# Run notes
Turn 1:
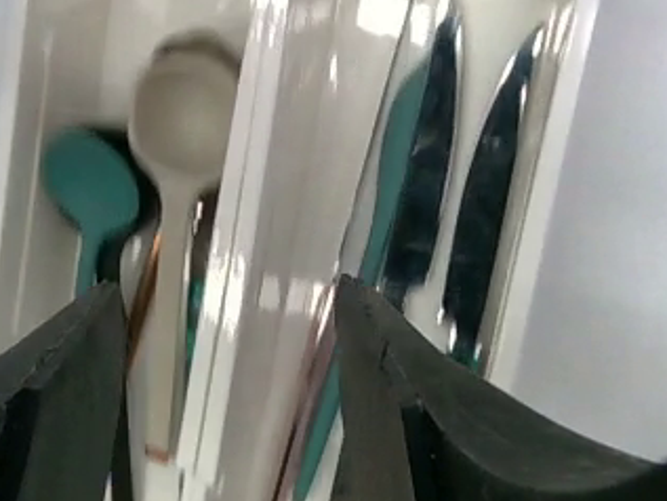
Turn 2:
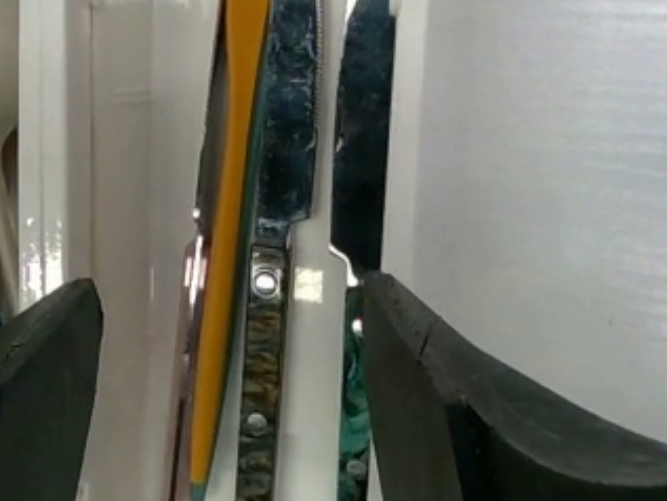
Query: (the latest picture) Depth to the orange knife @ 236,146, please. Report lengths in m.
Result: 0.246 m
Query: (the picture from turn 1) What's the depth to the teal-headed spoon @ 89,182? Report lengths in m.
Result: 0.304 m
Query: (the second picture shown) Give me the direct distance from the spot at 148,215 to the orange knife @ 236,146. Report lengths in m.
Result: 0.042 m
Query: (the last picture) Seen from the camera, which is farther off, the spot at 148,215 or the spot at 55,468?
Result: the spot at 148,215
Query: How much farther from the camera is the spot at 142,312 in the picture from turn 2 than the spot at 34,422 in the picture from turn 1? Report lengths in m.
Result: 0.183 m
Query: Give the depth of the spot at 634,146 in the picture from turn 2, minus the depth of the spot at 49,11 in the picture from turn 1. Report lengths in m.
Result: -0.053 m
